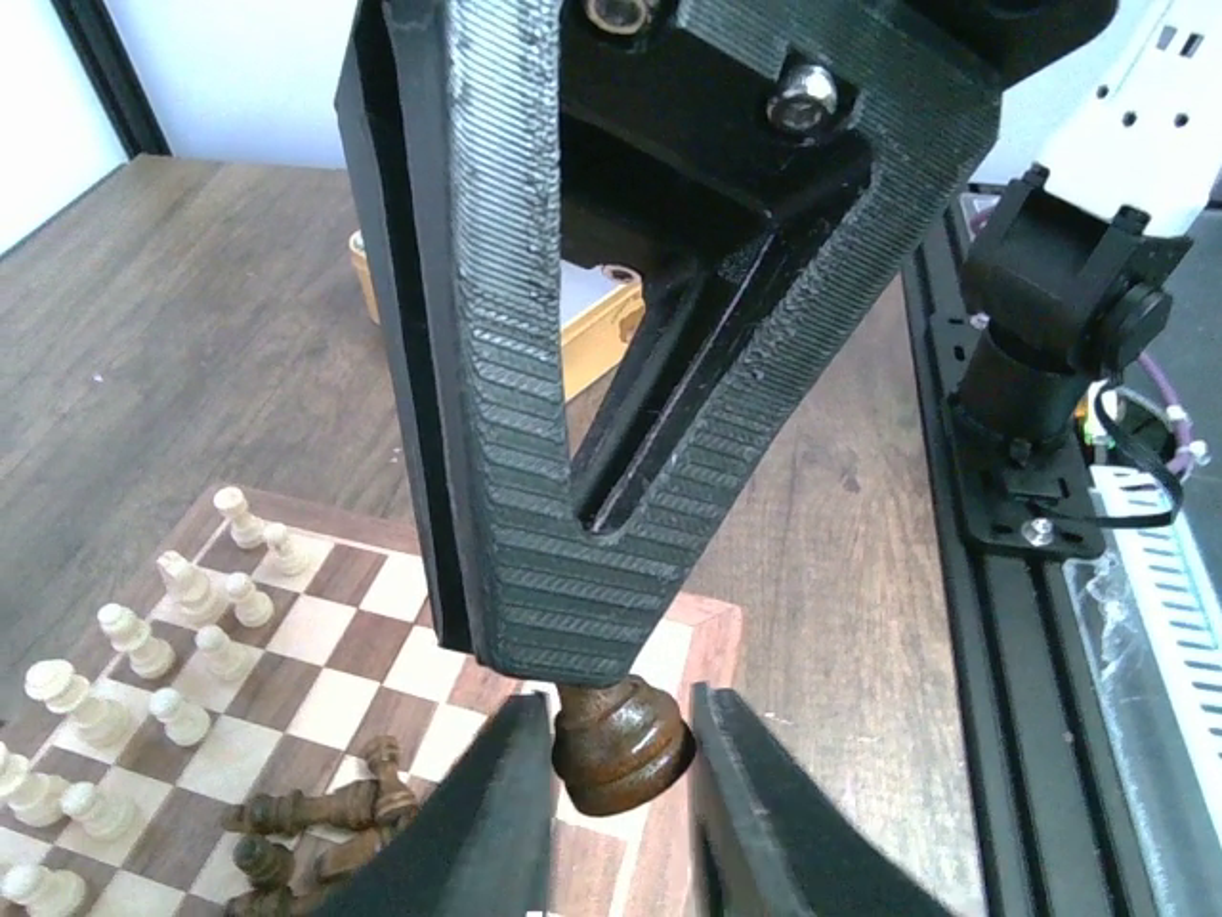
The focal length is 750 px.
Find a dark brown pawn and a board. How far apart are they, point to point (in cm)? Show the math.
Dark brown pawn: at (625, 744), depth ~ 8.5 cm
Board: at (350, 667), depth ~ 32.4 cm
Gap in the image plane ~ 13.0 cm
Depth gap = 32.4 - 8.5 = 23.9 cm
Total distance = sqrt(gap in the image plane**2 + depth gap**2) = sqrt(13.0**2 + 23.9**2) = 27.2 cm
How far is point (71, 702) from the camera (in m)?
0.281
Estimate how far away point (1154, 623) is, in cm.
36.1
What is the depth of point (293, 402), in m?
0.477
